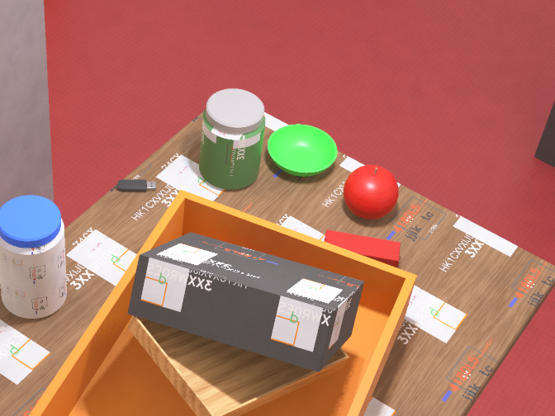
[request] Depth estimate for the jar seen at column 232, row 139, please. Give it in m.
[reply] 1.43 m
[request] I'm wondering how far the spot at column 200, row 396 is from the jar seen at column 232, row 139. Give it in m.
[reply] 0.38 m
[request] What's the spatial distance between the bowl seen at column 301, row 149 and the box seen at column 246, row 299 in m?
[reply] 0.45 m
